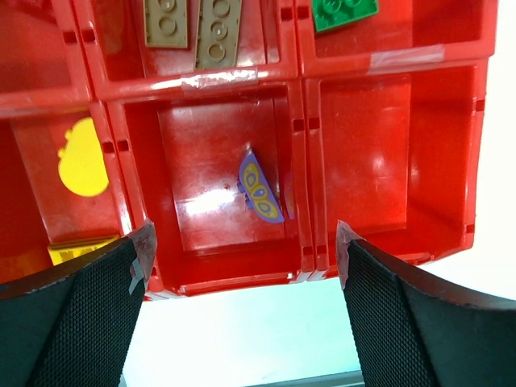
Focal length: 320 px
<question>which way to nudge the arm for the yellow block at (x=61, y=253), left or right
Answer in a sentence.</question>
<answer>That's left.</answer>
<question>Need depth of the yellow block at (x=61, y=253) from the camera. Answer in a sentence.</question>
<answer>Its depth is about 27.6 cm.</answer>
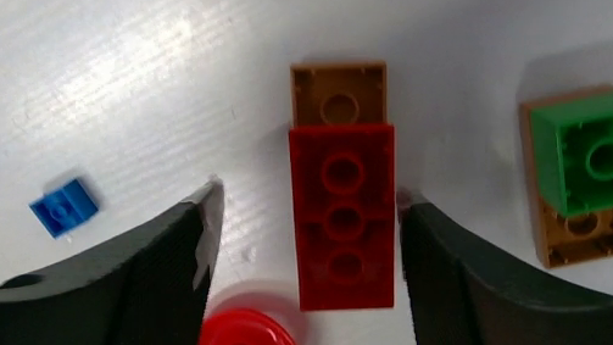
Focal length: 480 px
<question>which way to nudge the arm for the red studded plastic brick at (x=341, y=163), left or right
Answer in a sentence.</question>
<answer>That's right.</answer>
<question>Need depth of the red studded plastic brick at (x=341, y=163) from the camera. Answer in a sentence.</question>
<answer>Its depth is about 14.8 cm.</answer>
